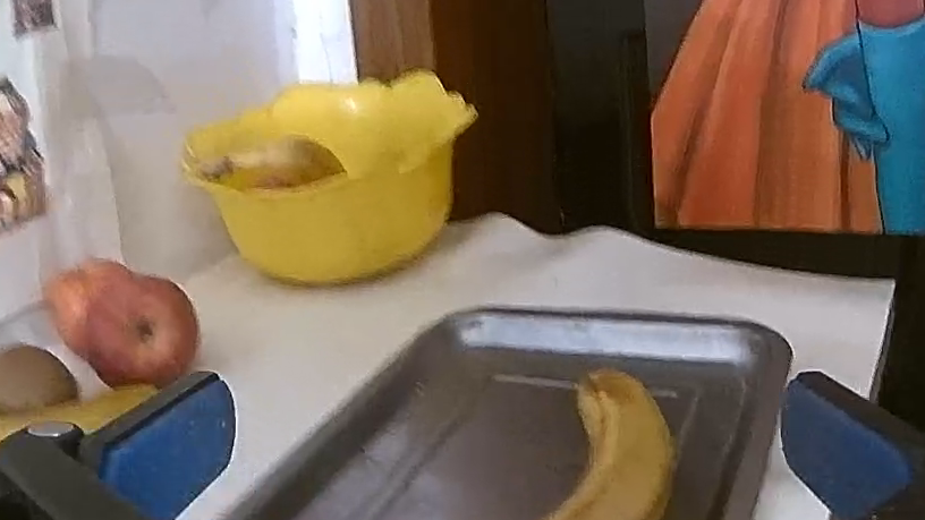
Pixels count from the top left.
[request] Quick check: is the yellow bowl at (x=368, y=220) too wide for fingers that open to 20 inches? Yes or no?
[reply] No.
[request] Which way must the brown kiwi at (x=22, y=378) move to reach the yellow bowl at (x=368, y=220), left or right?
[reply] Right.
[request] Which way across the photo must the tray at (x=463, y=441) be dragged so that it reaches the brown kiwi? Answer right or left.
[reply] Left.
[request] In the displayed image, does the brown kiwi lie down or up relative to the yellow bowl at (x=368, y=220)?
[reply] Down.
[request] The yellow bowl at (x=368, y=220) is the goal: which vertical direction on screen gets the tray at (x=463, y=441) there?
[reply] Up.
